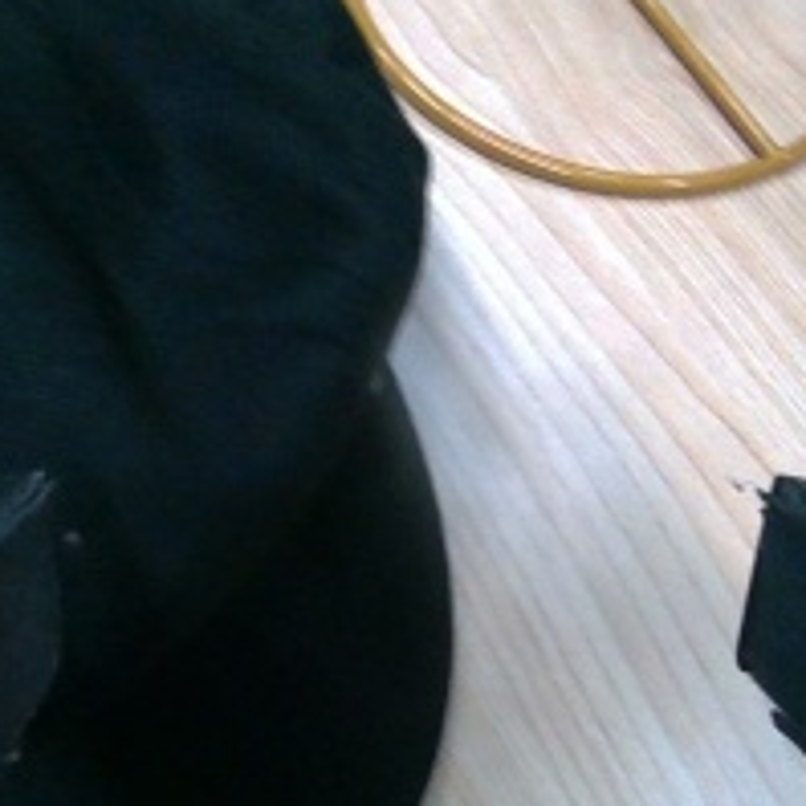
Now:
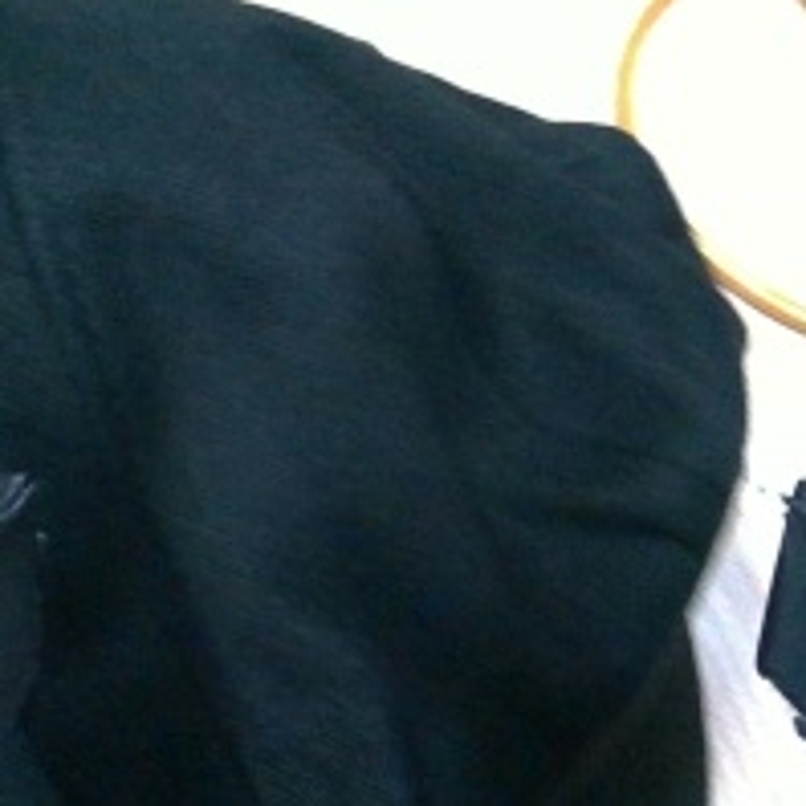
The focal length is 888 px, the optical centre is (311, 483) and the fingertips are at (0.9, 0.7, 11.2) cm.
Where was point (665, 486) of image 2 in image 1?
[327, 294]
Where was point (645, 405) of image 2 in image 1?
[310, 219]
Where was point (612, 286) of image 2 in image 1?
[279, 111]
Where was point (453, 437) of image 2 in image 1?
[99, 267]
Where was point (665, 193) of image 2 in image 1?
[341, 21]
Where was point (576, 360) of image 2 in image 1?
[242, 186]
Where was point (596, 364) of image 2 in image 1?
[262, 187]
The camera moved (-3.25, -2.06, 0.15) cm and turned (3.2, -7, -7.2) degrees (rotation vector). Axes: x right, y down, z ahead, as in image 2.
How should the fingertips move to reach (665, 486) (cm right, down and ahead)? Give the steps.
Same point in image 1: (327, 294)
Lens distortion: small
Without the rotation = (327, 294) rotated by (-3.2, 7, 7.2) degrees = (456, 354)
Parallax in x = 456 − 665 = -209 px
Pixels from centre = 456 − 311 = 145 px
Depth = (focal length × move right − pixels from centre × move ahead) ÷ parallax = (888 × (-3.25) − 145 × 0.15) ÷ (-209) = (-2886 − 21.75) ÷ (-209) = -2907.75 ÷ (-209) = 13.9 cm
Right of the camera = (x − centre x) × depth ÷ focal length = (665 − 311) × 13.9 ÷ 888 = 5.5 cm
Down from the camera = (y − centre y) × depth ÷ focal length = (486 − 483) × 13.9 ÷ 888 = 0.0 cm
Offset = (right, down, depth) − fingertips = (5.5, 0.0, 13.9) − (0.9, 0.7, 11.2) = (4.6, -0.7, 2.7) cm
If I closed now, would that point be between the fingertips? no
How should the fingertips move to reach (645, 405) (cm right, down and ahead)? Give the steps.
Same point in image 1: (310, 219)
Lens distortion: small
Without the rotation = (310, 219) rotated by (-3.2, 7, 7.2) degrees = (448, 279)
Parallax in x = 448 − 645 = -197 px
Pixels from centre = 448 − 311 = 137 px
Depth = (focal length × move right − pixels from centre × move ahead) ÷ parallax = (888 × (-3.25) − 137 × 0.15) ÷ (-197) = (-2886 − 20.55) ÷ (-197) = -2906.55 ÷ (-197) = 14.8 cm
Right of the camera = (x − centre x) × depth ÷ focal length = (645 − 311) × 14.8 ÷ 888 = 5.6 cm
Down from the camera = (y − centre y) × depth ÷ focal length = (405 − 483) × 14.8 ÷ 888 = -1.3 cm
Offset = (right, down, depth) − fingertips = (5.6, -1.3, 14.8) − (0.9, 0.7, 11.2) = (4.7, -2.0, 3.6) cm
If I closed now, would that point be between the fingertips? no
